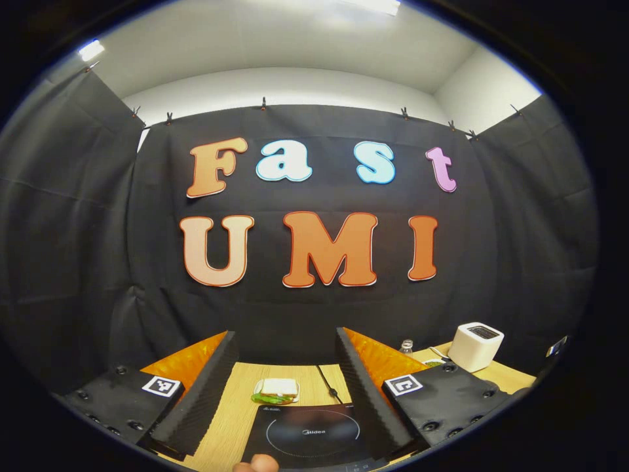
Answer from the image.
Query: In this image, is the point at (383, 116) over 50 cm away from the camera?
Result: yes
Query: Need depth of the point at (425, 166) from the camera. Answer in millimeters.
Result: The camera is 915 mm from the point at (425, 166).
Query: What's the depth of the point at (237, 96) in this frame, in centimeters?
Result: The point at (237, 96) sits about 101.7 cm away.
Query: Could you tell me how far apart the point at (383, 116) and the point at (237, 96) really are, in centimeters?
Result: Approximately 92.5 cm.
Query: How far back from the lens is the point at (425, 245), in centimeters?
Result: 83.9 cm or so.
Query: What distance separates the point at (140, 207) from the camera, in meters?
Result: It's roughly 0.735 m from the lens.
